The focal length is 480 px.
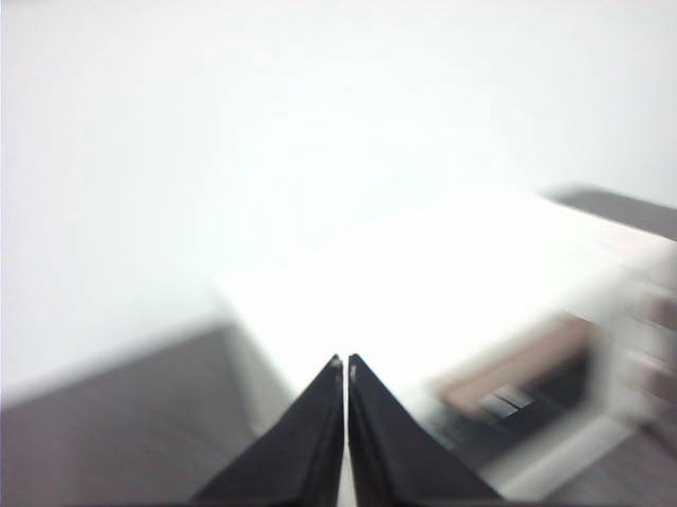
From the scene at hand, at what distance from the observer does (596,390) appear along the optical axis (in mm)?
465

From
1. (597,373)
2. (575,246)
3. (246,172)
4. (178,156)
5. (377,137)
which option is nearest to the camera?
(575,246)

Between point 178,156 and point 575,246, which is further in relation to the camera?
point 178,156

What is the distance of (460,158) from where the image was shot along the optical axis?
32.20 inches

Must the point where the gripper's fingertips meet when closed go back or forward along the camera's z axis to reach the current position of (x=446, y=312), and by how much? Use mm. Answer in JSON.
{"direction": "forward", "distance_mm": 224}

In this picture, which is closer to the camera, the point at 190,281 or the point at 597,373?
the point at 597,373

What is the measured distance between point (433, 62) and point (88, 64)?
466 millimetres

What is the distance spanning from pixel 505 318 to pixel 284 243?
0.46m

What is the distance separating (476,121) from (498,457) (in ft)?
1.81

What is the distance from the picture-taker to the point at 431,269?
0.40 metres

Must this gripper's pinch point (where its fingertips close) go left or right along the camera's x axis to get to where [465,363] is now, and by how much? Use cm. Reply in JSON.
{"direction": "right", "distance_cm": 7.9}

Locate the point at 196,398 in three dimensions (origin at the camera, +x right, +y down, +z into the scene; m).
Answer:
(-0.181, 0.175, 0.582)

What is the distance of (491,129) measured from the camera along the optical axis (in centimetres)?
82.2

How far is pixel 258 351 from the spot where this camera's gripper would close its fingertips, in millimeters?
224

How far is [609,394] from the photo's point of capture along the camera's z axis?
1.573 ft

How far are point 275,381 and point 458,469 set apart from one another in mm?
246

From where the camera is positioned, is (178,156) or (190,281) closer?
(178,156)

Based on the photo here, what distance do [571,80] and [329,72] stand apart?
46.7 centimetres

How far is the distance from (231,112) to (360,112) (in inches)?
7.50

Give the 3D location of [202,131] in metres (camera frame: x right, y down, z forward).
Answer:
(-0.187, -0.160, 0.626)

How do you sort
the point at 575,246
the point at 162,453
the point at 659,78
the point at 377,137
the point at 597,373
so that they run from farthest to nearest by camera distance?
the point at 659,78, the point at 377,137, the point at 162,453, the point at 597,373, the point at 575,246

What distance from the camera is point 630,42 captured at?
2.900 ft

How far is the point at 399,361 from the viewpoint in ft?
1.01

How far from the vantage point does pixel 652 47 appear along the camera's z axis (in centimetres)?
91.1

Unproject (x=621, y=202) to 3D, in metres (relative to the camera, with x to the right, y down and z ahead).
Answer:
(0.539, -0.102, 0.947)

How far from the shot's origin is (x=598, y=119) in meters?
0.93

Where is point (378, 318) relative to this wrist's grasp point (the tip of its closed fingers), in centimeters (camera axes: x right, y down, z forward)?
(2.2, 1.7, 22.4)
